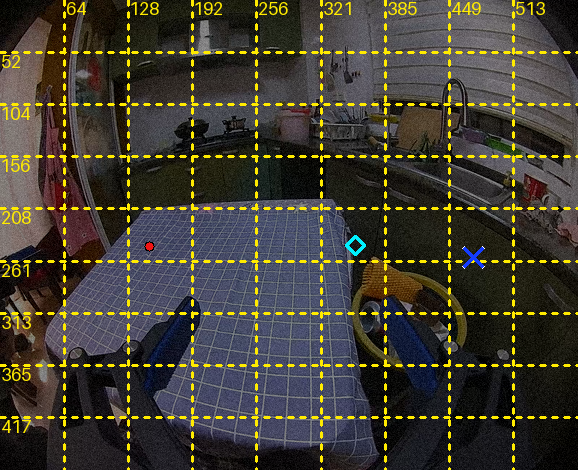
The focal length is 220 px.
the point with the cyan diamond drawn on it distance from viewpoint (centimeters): 102
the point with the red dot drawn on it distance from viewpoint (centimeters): 49
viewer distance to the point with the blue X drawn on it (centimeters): 46
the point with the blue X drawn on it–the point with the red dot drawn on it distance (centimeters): 88
